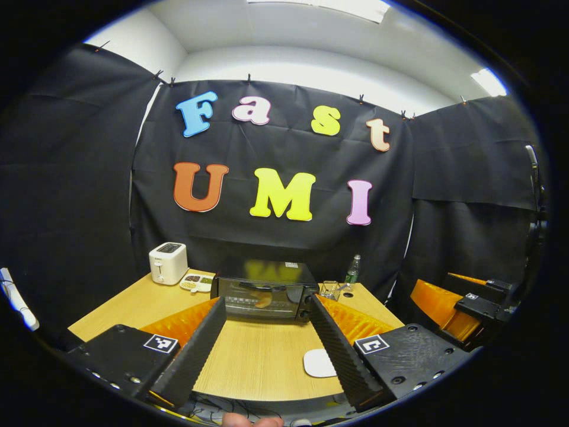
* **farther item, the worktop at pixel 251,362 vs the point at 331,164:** the point at 331,164
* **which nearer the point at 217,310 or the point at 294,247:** the point at 217,310
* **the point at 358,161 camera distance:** 38.8 inches
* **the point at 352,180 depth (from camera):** 38.9 inches
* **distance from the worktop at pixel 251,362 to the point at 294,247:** 27.3 inches
